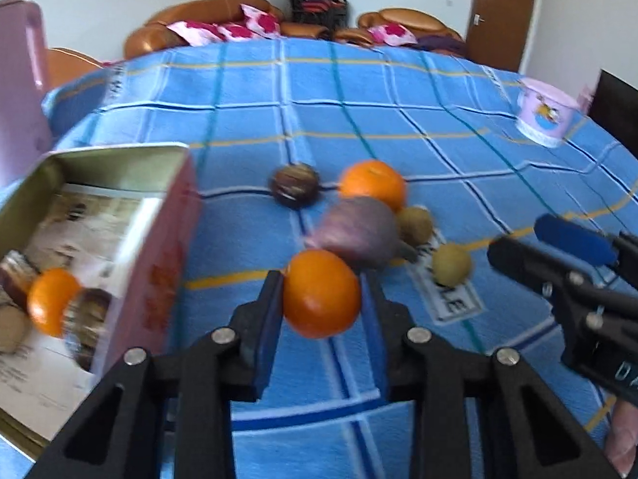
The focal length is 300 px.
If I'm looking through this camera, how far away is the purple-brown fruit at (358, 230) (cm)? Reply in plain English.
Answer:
The z-distance from the camera to the purple-brown fruit at (358, 230) is 14.2 cm.
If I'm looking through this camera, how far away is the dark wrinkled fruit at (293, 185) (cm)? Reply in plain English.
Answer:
The z-distance from the camera to the dark wrinkled fruit at (293, 185) is 20.1 cm.
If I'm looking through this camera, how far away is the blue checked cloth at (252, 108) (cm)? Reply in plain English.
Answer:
The z-distance from the camera to the blue checked cloth at (252, 108) is 32.7 cm.
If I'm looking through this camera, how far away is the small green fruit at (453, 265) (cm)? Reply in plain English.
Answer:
The z-distance from the camera to the small green fruit at (453, 265) is 15.7 cm.
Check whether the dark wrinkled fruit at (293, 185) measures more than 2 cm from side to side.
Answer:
Yes
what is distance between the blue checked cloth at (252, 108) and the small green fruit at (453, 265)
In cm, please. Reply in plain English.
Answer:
Going straight from the blue checked cloth at (252, 108) to the small green fruit at (453, 265) covers 27.3 cm.
